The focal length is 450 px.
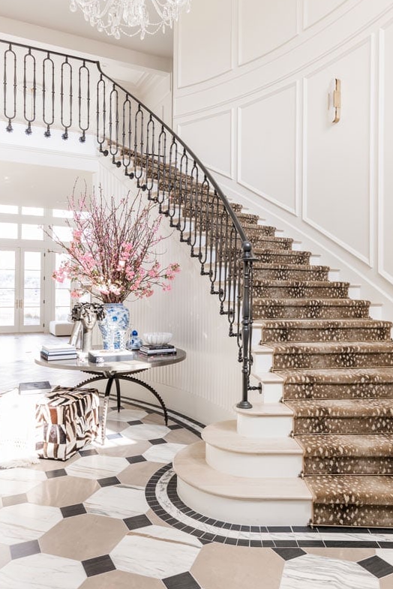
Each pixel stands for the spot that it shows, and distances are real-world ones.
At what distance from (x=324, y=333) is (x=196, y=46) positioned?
16.5 ft

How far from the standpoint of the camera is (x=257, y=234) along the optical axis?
5.05 m

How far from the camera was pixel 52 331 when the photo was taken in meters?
11.0

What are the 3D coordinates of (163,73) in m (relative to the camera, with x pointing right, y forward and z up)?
(-0.62, 8.25, 4.09)

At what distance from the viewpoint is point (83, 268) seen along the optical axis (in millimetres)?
3899

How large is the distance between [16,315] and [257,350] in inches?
394

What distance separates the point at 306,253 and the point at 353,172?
932mm

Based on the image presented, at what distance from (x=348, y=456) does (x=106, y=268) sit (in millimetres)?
2419

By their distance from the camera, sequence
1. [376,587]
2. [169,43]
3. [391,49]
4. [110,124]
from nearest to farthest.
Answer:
1. [376,587]
2. [391,49]
3. [110,124]
4. [169,43]

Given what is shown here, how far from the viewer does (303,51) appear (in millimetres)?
4987

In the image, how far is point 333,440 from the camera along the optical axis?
2604mm

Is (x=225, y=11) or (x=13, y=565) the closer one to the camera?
(x=13, y=565)

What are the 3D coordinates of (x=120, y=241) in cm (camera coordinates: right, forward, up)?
(-67, 394, 47)

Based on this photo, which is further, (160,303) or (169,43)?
(169,43)

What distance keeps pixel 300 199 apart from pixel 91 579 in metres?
4.21

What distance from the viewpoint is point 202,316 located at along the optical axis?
4119 mm

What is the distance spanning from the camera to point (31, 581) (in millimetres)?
1878

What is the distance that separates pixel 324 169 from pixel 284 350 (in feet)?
7.89

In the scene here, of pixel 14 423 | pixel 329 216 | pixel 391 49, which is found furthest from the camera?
pixel 329 216

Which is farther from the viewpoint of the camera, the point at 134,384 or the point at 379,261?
the point at 134,384

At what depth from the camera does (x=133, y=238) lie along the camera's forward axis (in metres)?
4.28

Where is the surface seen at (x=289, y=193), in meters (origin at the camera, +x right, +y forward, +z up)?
(1.09, 5.20, 1.17)

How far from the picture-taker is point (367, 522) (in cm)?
230
